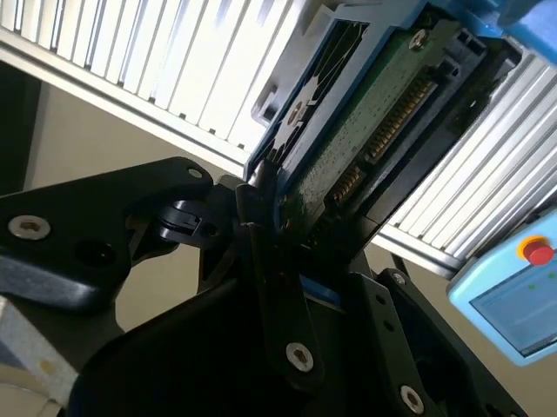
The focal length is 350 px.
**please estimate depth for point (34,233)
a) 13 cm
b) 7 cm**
b

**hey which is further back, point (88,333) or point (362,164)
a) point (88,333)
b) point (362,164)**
b

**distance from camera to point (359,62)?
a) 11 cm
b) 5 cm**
a

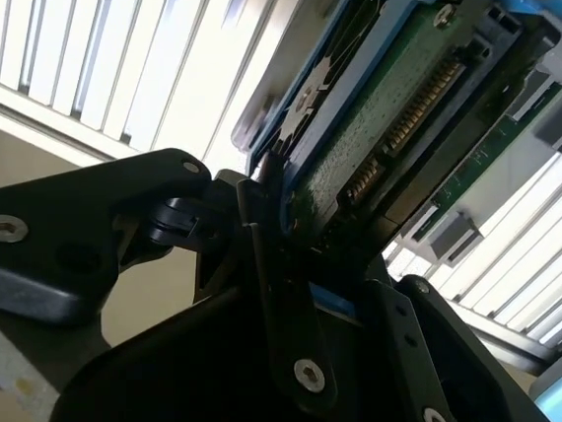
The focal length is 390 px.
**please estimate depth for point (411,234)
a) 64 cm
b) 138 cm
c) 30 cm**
c

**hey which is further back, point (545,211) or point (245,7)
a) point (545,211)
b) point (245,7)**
a

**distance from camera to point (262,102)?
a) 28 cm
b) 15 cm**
a

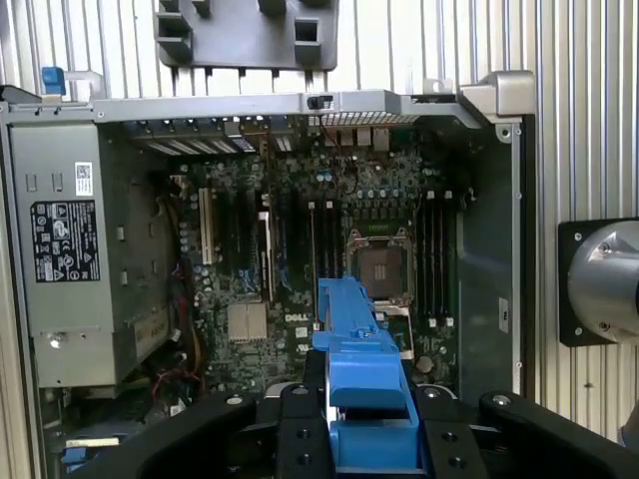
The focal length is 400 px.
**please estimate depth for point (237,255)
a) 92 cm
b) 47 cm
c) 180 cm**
b

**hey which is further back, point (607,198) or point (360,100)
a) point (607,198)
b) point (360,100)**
a

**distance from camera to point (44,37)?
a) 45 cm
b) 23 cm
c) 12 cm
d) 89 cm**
a

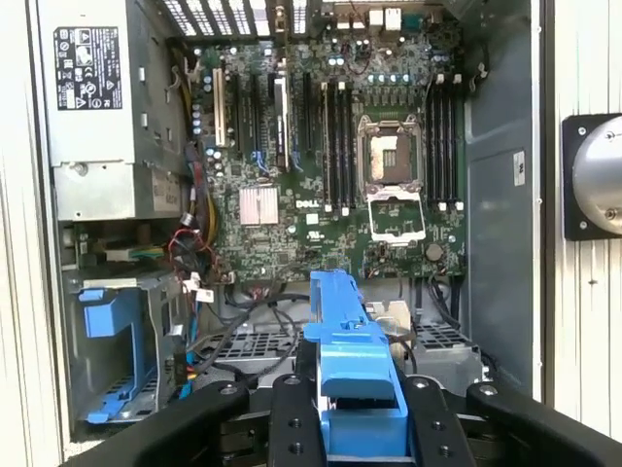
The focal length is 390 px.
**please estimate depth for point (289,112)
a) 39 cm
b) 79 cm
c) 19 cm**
a

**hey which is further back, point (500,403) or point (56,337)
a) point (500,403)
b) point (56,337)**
b

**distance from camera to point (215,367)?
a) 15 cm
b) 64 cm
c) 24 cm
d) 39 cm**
d

